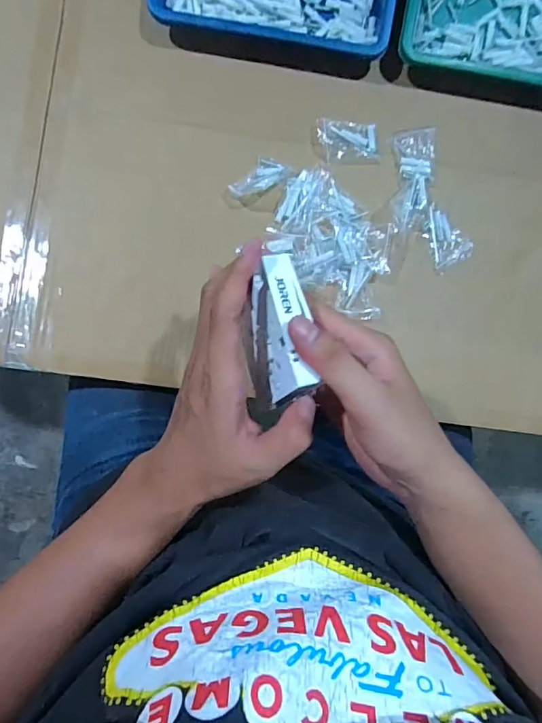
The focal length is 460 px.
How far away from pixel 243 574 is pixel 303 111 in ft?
1.445

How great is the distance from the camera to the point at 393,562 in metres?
0.306

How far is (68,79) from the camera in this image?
0.475 metres

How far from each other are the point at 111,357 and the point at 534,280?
440 millimetres

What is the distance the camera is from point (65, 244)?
1.518 feet

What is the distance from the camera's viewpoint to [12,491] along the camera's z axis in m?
1.150

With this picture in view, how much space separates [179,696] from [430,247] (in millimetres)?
429

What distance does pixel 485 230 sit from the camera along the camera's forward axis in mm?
487

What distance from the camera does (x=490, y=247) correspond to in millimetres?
486

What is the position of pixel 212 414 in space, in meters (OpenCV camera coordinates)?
(-0.036, 0.033, 0.288)

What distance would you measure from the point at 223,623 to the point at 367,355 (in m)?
0.181

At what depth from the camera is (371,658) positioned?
25.5 cm

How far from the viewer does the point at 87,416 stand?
481 mm

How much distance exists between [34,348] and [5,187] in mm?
166

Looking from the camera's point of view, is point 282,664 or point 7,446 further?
point 7,446

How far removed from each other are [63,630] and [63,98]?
480mm

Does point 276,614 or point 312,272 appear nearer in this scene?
point 276,614

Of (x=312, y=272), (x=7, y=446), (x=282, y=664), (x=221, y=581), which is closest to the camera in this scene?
(x=282, y=664)

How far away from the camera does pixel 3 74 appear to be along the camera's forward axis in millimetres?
471

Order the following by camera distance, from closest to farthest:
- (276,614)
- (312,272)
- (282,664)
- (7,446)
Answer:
(282,664) → (276,614) → (312,272) → (7,446)

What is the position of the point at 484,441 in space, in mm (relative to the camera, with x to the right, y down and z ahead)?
(537, 201, 1167)

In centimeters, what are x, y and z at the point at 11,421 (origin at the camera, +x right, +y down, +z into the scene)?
(-64.1, 14.8, 114.6)

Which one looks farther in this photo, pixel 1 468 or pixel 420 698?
pixel 1 468
